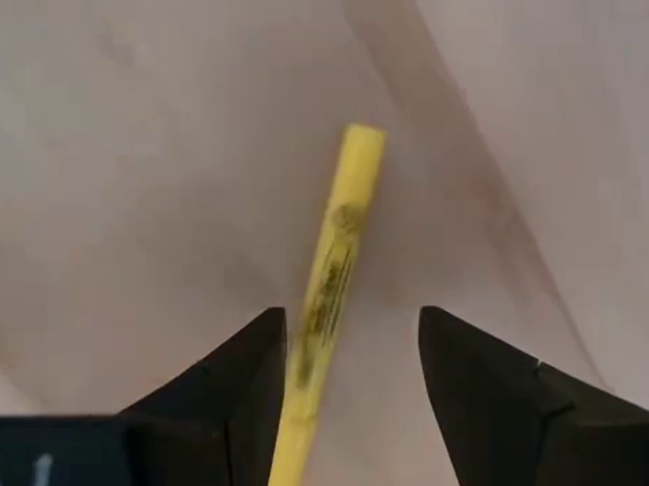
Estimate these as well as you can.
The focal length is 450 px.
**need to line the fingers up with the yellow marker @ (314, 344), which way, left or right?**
Left.

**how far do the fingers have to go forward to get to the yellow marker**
Approx. 0.006 m.

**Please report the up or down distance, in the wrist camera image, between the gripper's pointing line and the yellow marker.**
0.007 m down.

